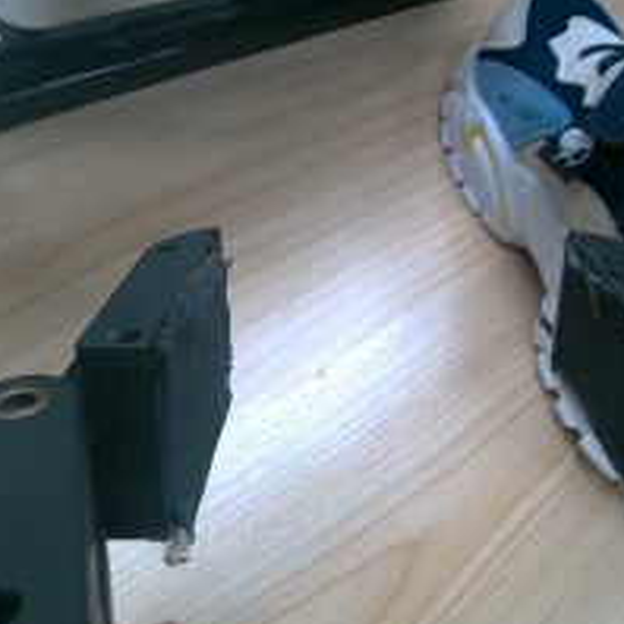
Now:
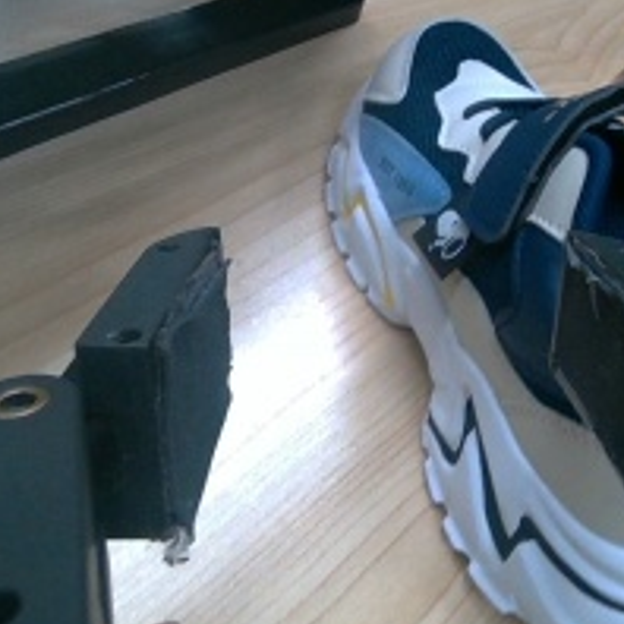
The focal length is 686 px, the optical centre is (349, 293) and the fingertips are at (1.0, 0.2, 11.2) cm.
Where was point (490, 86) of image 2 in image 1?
[599, 37]
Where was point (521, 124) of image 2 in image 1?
out of view
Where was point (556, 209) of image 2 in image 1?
out of view
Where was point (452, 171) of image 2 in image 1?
[572, 99]
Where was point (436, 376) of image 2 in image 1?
[548, 281]
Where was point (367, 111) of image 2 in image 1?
[484, 58]
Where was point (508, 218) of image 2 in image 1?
out of view
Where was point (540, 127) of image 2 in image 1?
out of view
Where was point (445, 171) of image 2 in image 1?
[566, 99]
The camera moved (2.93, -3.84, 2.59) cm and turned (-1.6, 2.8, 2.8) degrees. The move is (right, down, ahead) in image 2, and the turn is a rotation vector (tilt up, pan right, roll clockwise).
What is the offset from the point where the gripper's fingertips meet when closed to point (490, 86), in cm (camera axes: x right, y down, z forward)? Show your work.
Match in image 1: (599, 37)
Lens distortion: small
With the camera's turn undone = (599, 37) rotated by (1.6, -2.8, -2.8) degrees = (551, 8)
Disparity in y = 8 - 86 = -78 px
Pixels from centre = 8 - 293 = -285 px
Depth = (focal length · move down - pixels from centre · move ahead) / disparity = (686 · (-3.84) - (-285) · 2.59) / (-78) = (-2634.24 - (-738.15)) / (-78) = -1896.09 / (-78) = 24.3 cm
Right of the camera = (x - centre x) · depth / focal length = (490 - 349) · 24.3 / 686 = 5.0 cm
Down from the camera = (y - centre y) · depth / focal length = (86 - 293) · 24.3 / 686 = -7.3 cm
From the fingertips = (right, down, depth) - fingertips = (5.0, -7.3, 24.3) - (1.0, 0.2, 11.2) = (4.0, -7.5, 13.1) cm
Between the fingers? no
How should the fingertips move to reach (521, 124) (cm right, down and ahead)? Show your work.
Match in image 1: out of view, so can't triangulate
Estimated depth ≈ 18.4 cm
Right of the camera = (x - centre x) · depth / focal length = (521 - 349) · 18.4 / 686 = 4.6 cm
Down from the camera = (y - centre y) · depth / focal length = (124 - 293) · 18.4 / 686 = -4.5 cm
From the fingertips = (right, down, depth) - fingertips = (4.6, -4.5, 18.4) - (1.0, 0.2, 11.2) = (3.6, -4.7, 7.2) cm
Between the fingers? no
